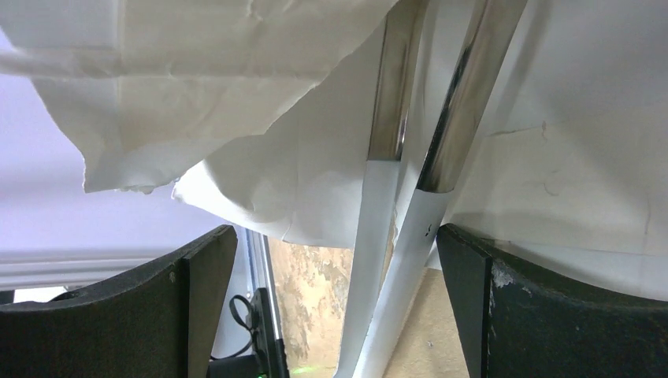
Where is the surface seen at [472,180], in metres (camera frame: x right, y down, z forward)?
(0.054, -0.005, 0.140)

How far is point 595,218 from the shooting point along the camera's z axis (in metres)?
0.099

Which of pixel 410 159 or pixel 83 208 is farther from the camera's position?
pixel 83 208

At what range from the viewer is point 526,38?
0.394ft

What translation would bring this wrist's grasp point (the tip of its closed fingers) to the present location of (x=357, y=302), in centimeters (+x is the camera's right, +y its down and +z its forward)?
(1.0, 3.9, 2.1)

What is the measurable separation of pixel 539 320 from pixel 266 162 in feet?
0.364

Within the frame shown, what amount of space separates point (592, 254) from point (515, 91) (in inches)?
2.42

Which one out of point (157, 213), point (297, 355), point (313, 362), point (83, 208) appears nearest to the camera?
point (313, 362)

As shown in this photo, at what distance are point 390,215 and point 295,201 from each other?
0.044m

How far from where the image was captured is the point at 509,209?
124mm

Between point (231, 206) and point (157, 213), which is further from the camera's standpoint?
point (157, 213)

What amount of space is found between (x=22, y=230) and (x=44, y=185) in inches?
4.31

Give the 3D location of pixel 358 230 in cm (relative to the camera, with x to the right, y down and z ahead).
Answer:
(0.8, 1.7, 15.6)

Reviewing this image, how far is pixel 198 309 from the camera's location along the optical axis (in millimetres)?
109

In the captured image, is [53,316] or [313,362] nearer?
[53,316]

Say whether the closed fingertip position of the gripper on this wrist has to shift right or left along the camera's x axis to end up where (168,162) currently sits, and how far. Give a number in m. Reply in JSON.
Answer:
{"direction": "left", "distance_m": 0.051}

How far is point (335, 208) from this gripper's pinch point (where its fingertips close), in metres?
0.015

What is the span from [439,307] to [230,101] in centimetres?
12.4

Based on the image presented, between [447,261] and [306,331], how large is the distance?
0.201 metres

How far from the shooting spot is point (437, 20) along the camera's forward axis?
12.8 centimetres

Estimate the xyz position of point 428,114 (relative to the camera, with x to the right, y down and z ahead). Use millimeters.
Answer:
(36, -32, 137)

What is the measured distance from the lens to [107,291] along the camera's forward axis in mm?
76

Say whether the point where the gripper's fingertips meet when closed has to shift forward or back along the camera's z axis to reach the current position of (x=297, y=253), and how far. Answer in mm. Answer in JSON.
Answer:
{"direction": "forward", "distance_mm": 173}

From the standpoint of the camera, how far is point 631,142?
0.092m

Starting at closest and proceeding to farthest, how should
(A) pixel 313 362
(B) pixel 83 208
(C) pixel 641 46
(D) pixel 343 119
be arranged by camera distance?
(C) pixel 641 46
(D) pixel 343 119
(A) pixel 313 362
(B) pixel 83 208

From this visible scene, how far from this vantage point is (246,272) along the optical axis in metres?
0.489

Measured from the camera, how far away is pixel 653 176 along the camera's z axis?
0.286 feet
